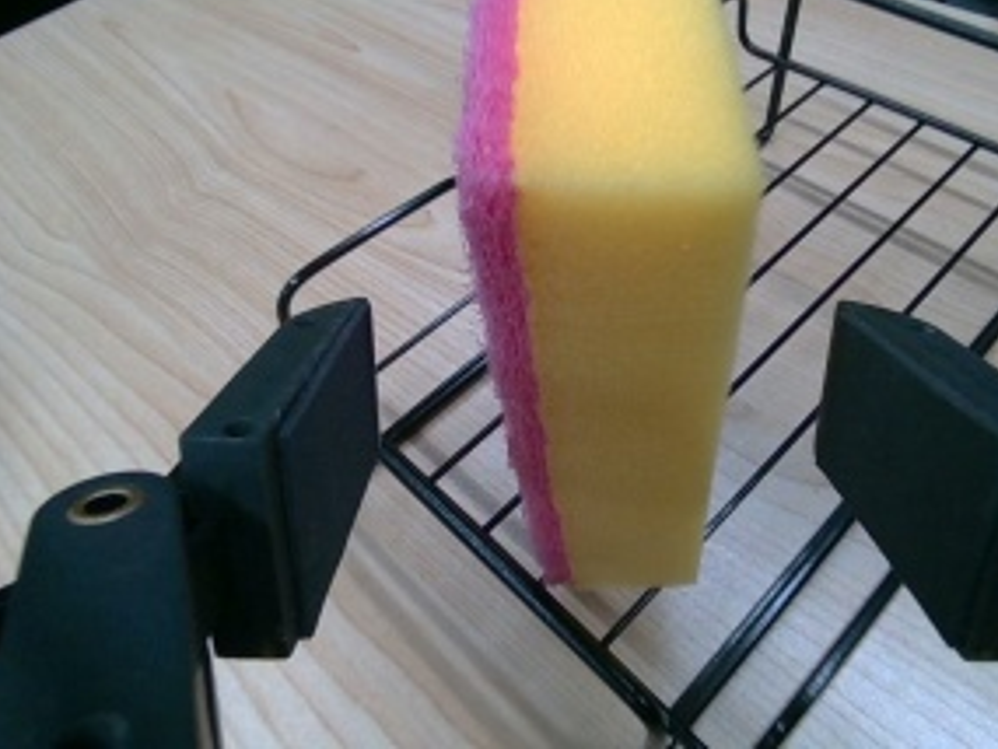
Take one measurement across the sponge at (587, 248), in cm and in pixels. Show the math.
Real span ≈ 2.8 cm
Endpoints: (470, 248), (751, 248)
Apparent span = 751 − 470 = 281 px
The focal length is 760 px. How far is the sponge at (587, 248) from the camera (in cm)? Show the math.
Distance = focal length × real span / apparent span = 760 × 2.8 / 281 = 7.6 cm
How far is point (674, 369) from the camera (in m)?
0.090
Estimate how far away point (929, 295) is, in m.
0.238
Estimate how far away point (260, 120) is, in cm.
33.2
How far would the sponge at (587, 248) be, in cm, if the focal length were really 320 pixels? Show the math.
Distance = focal length × real span / apparent span = 320 × 2.8 / 281 = 3.2 cm
